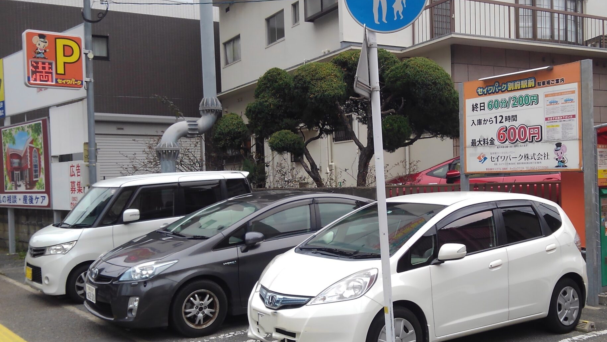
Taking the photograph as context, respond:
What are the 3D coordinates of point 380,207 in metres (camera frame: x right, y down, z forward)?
(0.56, 0.26, 4.30)

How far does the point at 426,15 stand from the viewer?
50.4 ft

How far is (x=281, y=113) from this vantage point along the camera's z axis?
39.3ft

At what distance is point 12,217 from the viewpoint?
47.8 feet

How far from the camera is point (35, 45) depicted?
1180 cm

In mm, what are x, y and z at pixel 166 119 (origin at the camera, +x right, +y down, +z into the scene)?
(-4409, -1650, 19534)

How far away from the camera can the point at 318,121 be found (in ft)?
39.7

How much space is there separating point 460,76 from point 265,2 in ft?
30.3

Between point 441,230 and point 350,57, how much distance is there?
6.79 metres

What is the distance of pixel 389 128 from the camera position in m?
10.7

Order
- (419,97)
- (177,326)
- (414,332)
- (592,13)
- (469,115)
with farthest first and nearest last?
(592,13), (419,97), (469,115), (177,326), (414,332)

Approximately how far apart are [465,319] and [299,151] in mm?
6800

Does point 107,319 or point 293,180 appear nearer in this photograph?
point 107,319

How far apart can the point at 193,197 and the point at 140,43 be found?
55.5 feet

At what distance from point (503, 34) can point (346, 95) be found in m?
6.55

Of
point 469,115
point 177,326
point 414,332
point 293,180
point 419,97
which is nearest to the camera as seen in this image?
point 414,332

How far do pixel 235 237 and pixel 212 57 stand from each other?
634cm

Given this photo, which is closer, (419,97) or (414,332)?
(414,332)

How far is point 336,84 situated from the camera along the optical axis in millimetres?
11081

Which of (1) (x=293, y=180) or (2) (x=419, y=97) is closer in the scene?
(2) (x=419, y=97)

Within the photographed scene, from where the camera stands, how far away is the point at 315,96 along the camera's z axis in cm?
1113

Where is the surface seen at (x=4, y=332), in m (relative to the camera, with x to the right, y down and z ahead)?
(-3.60, 1.95, 7.44)

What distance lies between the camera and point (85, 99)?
39.3 feet
